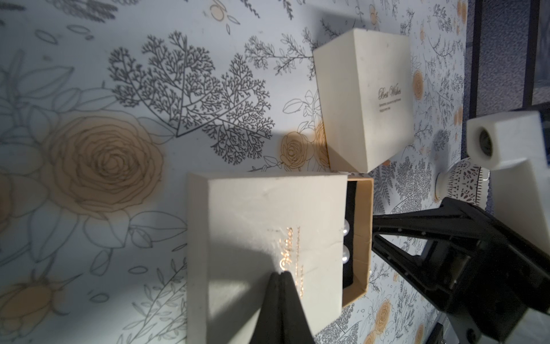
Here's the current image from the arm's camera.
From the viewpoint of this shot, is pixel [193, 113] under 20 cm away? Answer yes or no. Yes.
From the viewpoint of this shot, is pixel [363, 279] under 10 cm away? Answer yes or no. No.
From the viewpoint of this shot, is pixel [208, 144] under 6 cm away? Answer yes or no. No.
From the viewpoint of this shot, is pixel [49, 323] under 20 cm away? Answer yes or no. Yes.
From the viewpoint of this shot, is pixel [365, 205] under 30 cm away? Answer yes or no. Yes.
